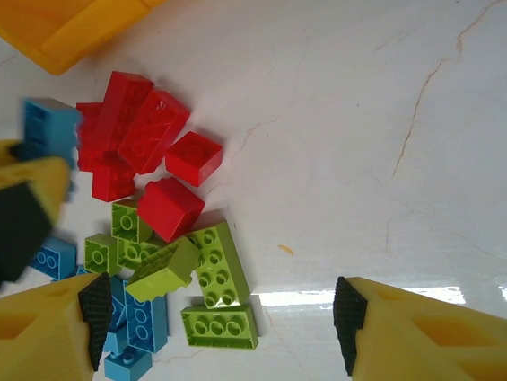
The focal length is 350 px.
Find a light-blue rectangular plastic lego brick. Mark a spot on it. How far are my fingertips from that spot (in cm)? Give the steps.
Where the fingertips would meet: at (223, 291), depth ≈ 9.4 cm
Light-blue rectangular plastic lego brick: at (55, 259), depth ≈ 36.2 cm
Forward = object depth - fingertip depth = 36.2 - 9.4 = 26.8 cm
Right of the fingertips ≈ -16.9 cm
Down from the fingertips ≈ 6.3 cm
Distance = sqrt(forward^2 + right^2 + down^2) = sqrt(26.8^2 + (-16.9)^2 + 6.3^2) = 32.3 cm
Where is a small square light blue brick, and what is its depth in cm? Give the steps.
Pixel: (146, 317)
Opposite edges: (126, 319), (167, 319)
Span in pixels = 167 - 126 = 41 px
True span ≈ 3.8 cm
Distance from the camera = focal length * true span / span in pixels = 350 * 3.8 / 41 = 32.4 cm
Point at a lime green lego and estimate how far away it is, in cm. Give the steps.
Pixel: (229, 327)
Opposite edges: (219, 309), (220, 348)
Span in pixels = sqrt((220 - 219)^2 + (348 - 309)^2) = 39 px
True span ≈ 3.3 cm
Distance from the camera = focal length * true span / span in pixels = 350 * 3.3 / 39 = 29.6 cm
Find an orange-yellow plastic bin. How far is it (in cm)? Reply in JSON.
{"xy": [55, 3], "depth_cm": 33.3}
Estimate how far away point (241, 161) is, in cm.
27.3
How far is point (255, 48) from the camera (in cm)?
25.7
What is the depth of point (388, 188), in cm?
22.7
